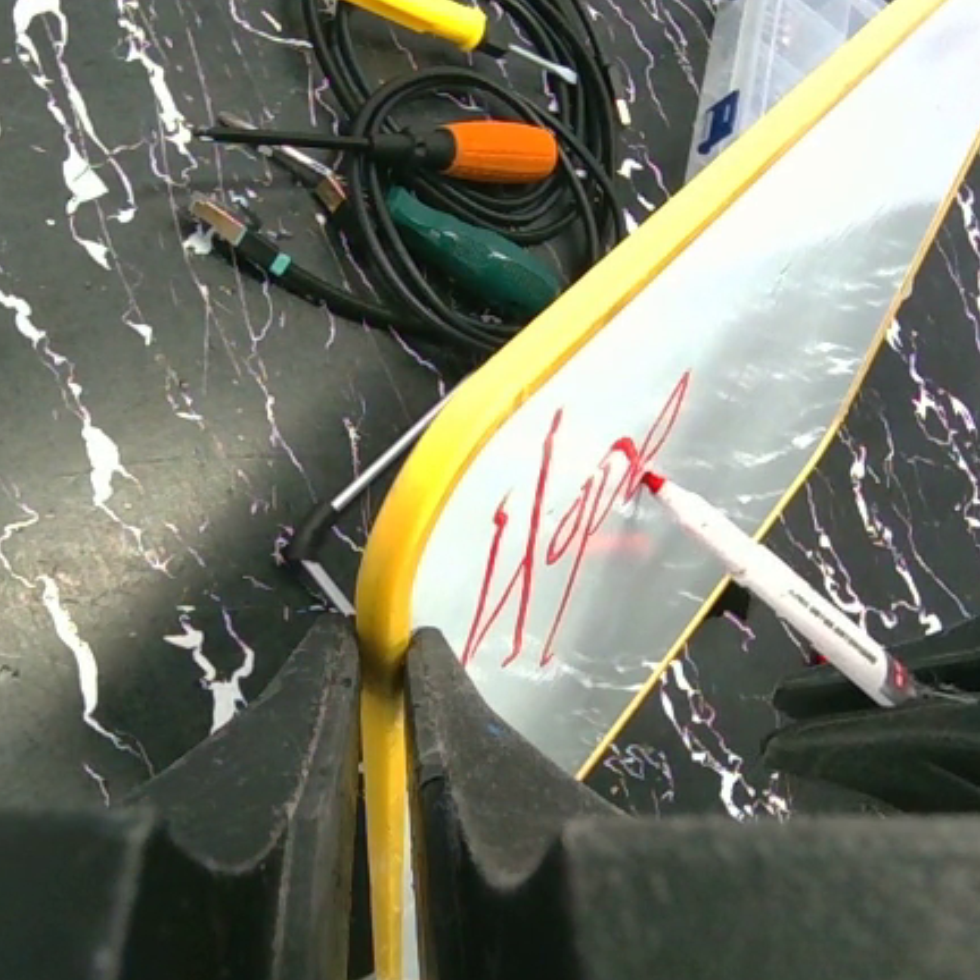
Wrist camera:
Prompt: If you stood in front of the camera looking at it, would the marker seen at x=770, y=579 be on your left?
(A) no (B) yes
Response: B

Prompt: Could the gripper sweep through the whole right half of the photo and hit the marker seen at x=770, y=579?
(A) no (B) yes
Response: B

